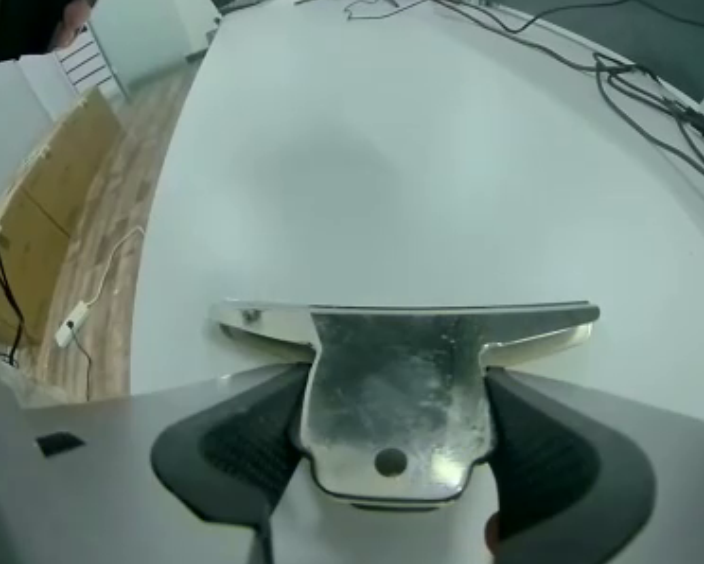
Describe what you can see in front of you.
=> A shiny metal piece with a wide straight edge and a round hole is held between two dark gripper fingers above a pale table. Dark cables lie along the far right side of the table. To the left, there is a wood-look floor with a power strip and a brown panel-like object.
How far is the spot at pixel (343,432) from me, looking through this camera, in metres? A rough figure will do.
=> About 0.09 metres from the camera.
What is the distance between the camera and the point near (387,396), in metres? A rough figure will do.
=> 0.09 metres, roughly.
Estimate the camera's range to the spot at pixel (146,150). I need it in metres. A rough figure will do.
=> Somewhere near 1.83 metres.
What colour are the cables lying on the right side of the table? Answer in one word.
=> Black
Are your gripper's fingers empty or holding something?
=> Holding something
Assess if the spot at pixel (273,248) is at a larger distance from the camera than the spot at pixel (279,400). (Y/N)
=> Y.
